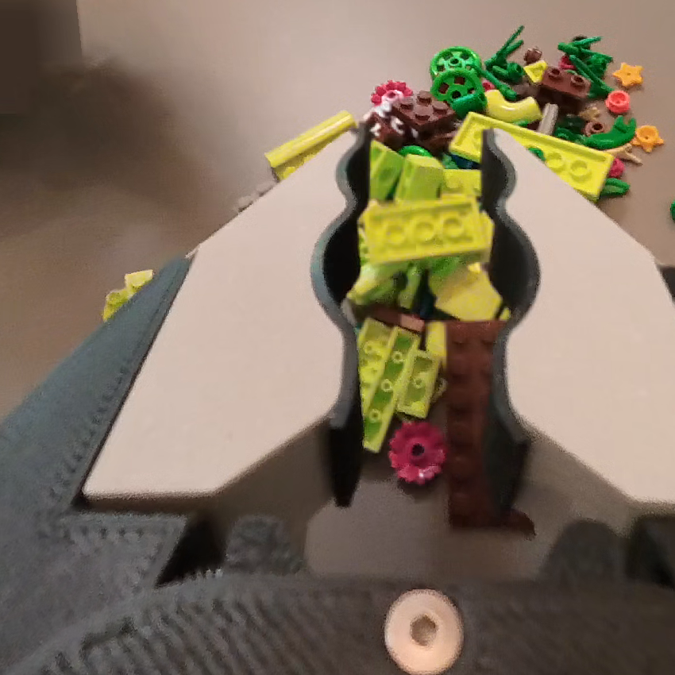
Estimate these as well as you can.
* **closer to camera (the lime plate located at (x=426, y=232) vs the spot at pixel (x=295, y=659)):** the spot at pixel (x=295, y=659)
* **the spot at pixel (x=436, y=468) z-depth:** 7 inches
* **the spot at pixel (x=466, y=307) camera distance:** 7 inches
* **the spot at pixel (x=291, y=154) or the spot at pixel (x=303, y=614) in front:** the spot at pixel (x=303, y=614)
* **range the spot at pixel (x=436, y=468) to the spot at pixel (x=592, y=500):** 4 inches
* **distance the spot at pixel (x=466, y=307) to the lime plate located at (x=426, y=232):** 1 inch
